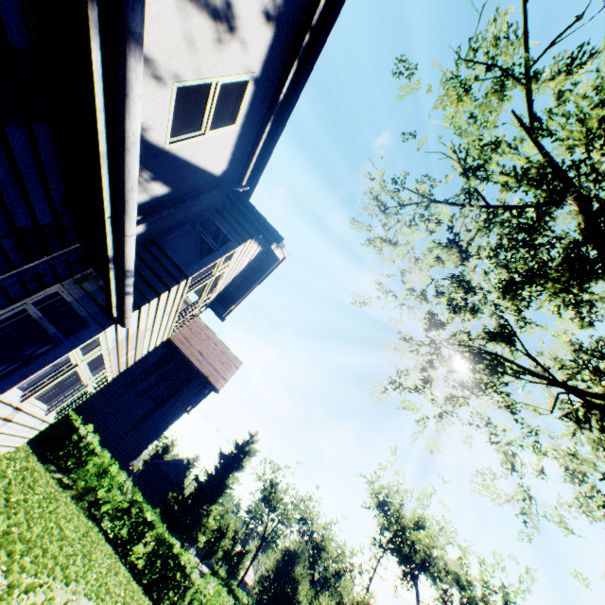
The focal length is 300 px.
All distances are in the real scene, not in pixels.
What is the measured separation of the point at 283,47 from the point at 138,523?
593 inches

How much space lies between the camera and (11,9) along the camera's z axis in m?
2.29

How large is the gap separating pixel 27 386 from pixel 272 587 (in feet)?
72.8

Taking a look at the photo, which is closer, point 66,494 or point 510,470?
point 510,470

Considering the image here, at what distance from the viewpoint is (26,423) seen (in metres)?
6.33

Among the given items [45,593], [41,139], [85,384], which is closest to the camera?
[41,139]

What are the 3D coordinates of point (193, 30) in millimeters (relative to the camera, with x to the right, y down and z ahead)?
(-1256, -3125, 3479)

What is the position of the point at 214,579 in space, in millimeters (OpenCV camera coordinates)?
(-6592, 20694, 22562)

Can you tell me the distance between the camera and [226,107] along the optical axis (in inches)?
371

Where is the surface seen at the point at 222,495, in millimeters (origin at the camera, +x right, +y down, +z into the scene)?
(-8920, 21588, 33781)

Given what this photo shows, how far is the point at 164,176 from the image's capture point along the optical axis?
515cm

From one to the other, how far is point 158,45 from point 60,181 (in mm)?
1985

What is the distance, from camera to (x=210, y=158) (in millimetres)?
5738

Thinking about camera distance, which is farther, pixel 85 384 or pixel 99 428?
pixel 99 428

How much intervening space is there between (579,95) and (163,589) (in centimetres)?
2009

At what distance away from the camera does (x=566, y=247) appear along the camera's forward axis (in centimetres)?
986

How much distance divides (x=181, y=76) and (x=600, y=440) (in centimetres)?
1386

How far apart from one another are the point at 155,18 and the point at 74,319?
4.88 metres

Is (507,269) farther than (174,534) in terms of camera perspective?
No

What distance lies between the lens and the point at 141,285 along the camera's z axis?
603cm

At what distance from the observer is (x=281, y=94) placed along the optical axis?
5.48 meters

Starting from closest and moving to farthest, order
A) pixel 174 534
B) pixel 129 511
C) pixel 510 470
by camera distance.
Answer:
pixel 510 470 → pixel 129 511 → pixel 174 534

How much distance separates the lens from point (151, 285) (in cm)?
613
